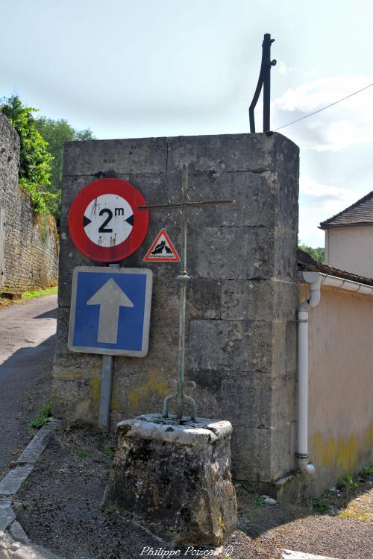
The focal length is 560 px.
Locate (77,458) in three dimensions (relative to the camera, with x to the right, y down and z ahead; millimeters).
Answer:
(-911, 1495, 4672)

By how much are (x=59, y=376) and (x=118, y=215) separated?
1652 mm

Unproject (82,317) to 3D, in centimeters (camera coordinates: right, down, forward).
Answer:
(-99, 36, 531)

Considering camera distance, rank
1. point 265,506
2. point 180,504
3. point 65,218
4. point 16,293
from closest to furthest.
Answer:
1. point 180,504
2. point 265,506
3. point 65,218
4. point 16,293

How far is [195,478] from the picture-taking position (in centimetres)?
350

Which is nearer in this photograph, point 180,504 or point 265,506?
point 180,504

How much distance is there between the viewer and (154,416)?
407 cm

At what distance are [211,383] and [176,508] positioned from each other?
64.4 inches

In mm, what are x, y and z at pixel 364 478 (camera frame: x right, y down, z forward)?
(2502, 2795, 7883)

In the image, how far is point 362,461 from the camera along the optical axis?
809 cm

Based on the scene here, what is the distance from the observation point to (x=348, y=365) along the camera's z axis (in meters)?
7.40

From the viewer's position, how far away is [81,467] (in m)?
4.50

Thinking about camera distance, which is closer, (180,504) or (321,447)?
(180,504)

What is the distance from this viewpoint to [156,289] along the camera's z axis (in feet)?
17.2

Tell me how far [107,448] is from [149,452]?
1.39m

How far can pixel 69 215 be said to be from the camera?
5.46 m

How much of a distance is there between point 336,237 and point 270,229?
16808mm

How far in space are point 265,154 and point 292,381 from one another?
84.4 inches

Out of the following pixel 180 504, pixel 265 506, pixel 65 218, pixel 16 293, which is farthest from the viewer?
pixel 16 293

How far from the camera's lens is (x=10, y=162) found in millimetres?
17797

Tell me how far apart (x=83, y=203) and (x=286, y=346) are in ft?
7.75

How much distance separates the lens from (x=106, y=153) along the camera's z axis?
5480 millimetres

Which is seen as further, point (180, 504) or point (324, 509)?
point (324, 509)
